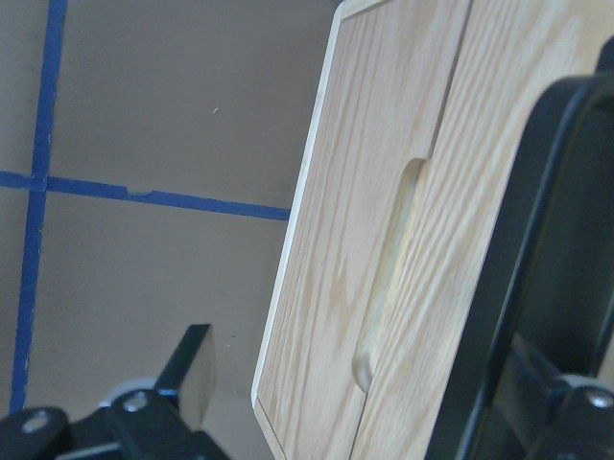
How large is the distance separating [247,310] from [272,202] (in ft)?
0.304

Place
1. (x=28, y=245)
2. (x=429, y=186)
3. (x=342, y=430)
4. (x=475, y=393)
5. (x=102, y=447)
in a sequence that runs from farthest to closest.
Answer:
(x=28, y=245) > (x=342, y=430) > (x=429, y=186) > (x=475, y=393) > (x=102, y=447)

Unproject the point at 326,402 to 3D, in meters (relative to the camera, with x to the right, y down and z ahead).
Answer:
(0.007, 0.103, 0.266)

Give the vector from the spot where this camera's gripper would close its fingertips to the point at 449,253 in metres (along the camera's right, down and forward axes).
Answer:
(0.045, -0.028, 0.028)

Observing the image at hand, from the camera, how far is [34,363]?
1.048 ft

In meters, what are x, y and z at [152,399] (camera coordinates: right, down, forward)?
(-0.037, 0.039, 0.102)

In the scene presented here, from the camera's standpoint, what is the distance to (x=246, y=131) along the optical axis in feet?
1.105

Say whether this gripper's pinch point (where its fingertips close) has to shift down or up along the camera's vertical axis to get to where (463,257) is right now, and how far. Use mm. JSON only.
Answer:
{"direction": "up", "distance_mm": 27}

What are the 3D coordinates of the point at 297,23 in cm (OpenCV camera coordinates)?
(-1.3, -15.2, 33.3)

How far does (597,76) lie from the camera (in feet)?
0.386

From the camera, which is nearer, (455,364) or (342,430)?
(455,364)

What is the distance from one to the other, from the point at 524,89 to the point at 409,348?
117 millimetres

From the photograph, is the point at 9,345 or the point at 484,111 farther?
the point at 9,345

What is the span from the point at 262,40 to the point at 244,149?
0.260ft

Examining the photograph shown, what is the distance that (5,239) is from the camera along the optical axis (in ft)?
0.967

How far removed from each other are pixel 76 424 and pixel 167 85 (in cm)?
25.7

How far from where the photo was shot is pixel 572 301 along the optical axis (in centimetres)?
13.1

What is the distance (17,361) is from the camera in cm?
31.5

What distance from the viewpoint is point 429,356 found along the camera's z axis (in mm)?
190

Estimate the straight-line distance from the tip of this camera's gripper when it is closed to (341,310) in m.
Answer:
0.107

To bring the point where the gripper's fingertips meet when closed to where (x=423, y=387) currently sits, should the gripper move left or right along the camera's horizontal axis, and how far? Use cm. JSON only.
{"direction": "right", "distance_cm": 3.5}

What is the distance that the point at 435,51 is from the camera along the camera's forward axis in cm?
21.7

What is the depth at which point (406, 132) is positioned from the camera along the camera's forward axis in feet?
0.755

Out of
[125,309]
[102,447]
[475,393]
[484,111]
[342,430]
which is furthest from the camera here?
[125,309]

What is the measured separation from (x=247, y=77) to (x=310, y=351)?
20.0 centimetres

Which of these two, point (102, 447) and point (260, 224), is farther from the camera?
point (260, 224)

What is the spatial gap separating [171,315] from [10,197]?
0.136 metres
